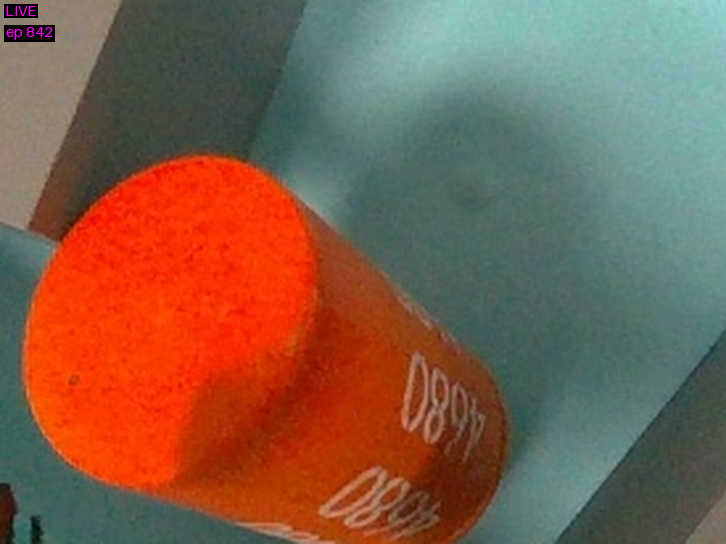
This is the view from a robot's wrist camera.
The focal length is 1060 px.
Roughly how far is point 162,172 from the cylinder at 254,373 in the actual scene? 1 inch
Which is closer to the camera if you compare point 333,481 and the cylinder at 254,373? the cylinder at 254,373
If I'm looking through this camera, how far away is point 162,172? 5 inches
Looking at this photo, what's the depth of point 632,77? 9 inches
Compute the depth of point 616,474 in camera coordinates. 8 inches
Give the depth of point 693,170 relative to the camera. 9 inches
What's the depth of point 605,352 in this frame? 8 inches
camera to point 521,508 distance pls 8 inches
